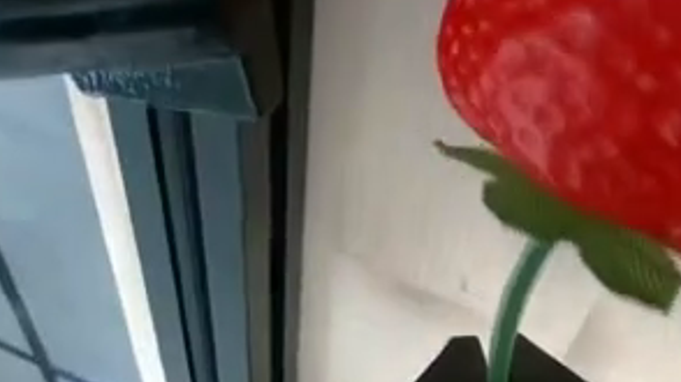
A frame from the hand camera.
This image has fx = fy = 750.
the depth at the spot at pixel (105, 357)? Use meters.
2.360
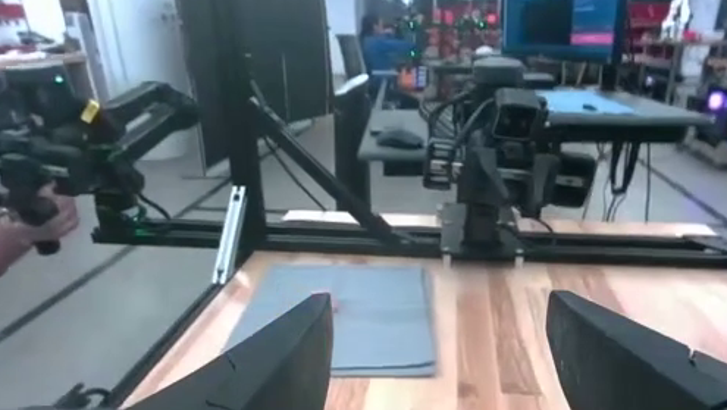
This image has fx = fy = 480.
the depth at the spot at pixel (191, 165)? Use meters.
3.878
